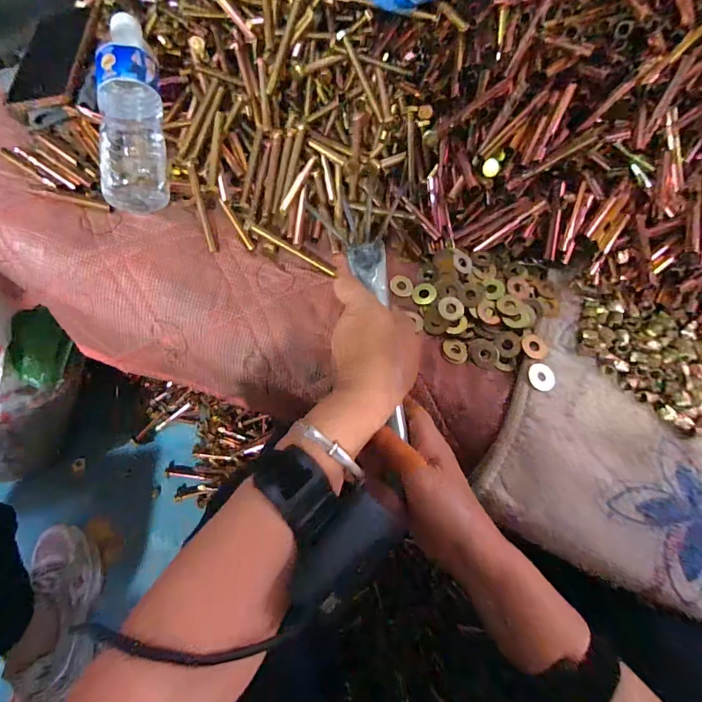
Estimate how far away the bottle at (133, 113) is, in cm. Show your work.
Endpoints: (121, 11), (139, 214)
Actual span: about 21.5 cm
Apparent span = sqrt((139 - 121)^2 + (214 - 11)^2) = 204 px
Focal length: about 400 px
Distance from the camera = focal length * actual span / apparent span = 400 * 21.5 / 204 = 42.2 cm
